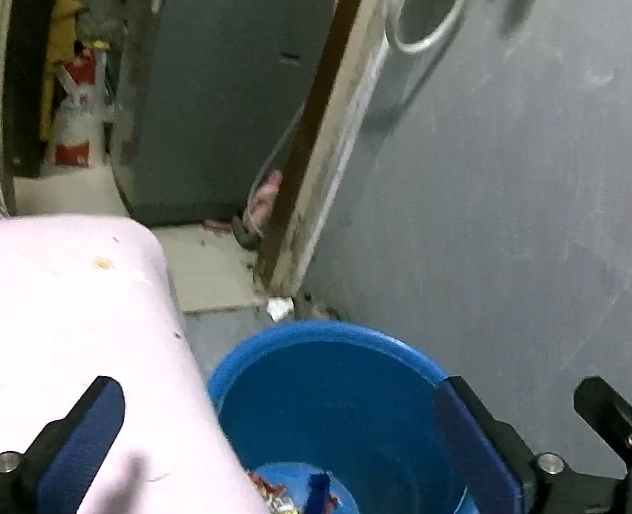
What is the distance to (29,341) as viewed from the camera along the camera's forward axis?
0.564 feet

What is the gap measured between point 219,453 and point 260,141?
3.582 feet

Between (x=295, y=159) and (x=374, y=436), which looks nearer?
(x=374, y=436)

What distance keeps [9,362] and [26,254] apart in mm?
104

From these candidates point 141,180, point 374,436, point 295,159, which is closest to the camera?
point 374,436

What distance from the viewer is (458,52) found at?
675mm

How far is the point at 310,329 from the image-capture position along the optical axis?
405 millimetres

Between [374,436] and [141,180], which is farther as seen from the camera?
[141,180]

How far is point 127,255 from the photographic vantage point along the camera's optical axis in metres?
0.264

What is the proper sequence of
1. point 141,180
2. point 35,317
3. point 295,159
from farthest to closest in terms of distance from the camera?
1. point 141,180
2. point 295,159
3. point 35,317

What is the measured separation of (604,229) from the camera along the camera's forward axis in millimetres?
480

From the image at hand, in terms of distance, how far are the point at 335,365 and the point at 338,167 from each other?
551 millimetres

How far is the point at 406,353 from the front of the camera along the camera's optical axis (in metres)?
0.412

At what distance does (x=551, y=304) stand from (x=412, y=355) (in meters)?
0.332

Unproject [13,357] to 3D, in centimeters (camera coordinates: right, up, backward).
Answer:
(-16.6, -5.5, -16.0)

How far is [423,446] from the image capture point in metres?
0.392

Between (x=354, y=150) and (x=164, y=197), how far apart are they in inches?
23.85

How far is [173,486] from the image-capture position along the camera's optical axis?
0.143m

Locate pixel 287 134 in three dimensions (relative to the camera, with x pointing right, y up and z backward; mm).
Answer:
(-85, 384, -1164)

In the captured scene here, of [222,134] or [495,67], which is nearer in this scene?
[495,67]

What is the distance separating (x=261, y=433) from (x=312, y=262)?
61.1 cm

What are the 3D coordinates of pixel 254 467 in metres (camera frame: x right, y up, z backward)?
(-0.084, -0.308, -0.499)

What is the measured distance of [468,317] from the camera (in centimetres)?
71.2
